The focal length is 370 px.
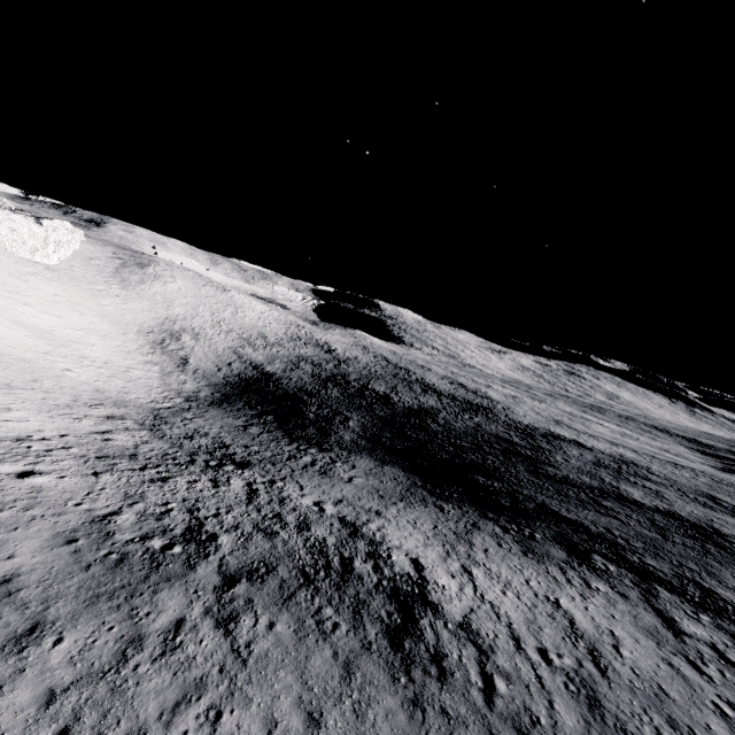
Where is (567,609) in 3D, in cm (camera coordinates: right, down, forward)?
(938, 1132, 1720)

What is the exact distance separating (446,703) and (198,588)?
864 centimetres

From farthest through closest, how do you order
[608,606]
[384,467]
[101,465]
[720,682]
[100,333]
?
1. [100,333]
2. [384,467]
3. [101,465]
4. [608,606]
5. [720,682]

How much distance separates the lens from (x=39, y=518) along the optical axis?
14383 millimetres

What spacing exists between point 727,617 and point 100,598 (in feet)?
95.1

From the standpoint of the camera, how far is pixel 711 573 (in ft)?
80.7

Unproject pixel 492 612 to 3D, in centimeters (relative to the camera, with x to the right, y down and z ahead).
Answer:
(530, 1044, 1564)

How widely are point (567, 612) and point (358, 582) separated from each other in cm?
989

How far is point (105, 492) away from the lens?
1836 cm

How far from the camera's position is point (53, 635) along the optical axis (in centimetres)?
941

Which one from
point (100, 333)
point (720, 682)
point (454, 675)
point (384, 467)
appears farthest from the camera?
point (100, 333)

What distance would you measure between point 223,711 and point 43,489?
46.6 feet

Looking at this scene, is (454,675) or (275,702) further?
(454,675)

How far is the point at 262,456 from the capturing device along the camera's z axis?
34438 millimetres

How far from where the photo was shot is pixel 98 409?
35.5m

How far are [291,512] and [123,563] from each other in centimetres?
993

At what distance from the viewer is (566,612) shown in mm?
16891

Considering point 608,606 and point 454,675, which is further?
point 608,606

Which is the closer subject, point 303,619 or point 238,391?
point 303,619

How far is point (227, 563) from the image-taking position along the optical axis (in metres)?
14.8

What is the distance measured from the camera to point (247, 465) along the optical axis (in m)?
30.6

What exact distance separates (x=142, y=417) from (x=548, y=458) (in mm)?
49546

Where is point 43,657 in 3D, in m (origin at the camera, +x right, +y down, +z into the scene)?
(-7.73, 6.91, 8.76)
